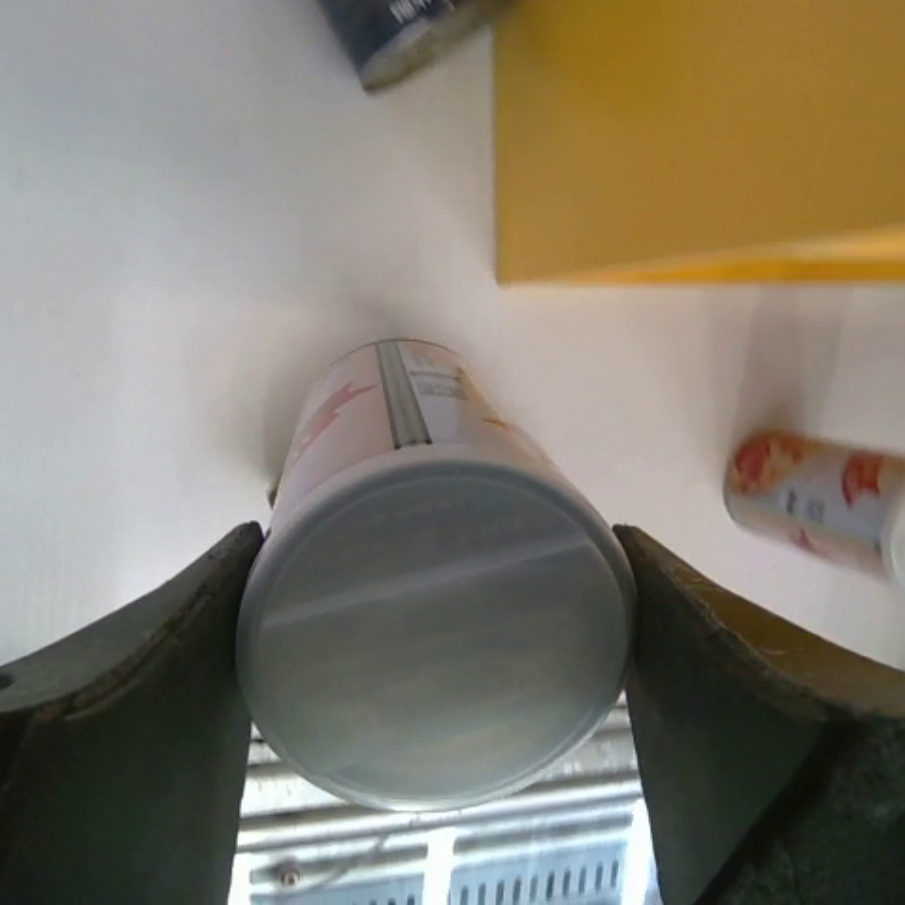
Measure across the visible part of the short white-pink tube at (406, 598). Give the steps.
Physical span: about 6.3 cm
Opposite edges: (260, 730), (555, 466)
Span in the image = sqrt((555 - 260)^2 + (730 - 466)^2) = 396 px
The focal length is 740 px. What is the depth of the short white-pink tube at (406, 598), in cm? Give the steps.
Depth = focal length * physical span / span in the image = 740 * 6.3 / 396 = 11.8 cm
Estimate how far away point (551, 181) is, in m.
0.311
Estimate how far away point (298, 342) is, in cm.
35.1
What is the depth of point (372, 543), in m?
0.109
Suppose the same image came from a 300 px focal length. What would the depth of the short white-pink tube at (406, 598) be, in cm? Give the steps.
Depth = focal length * physical span / span in the image = 300 * 6.3 / 396 = 4.8 cm
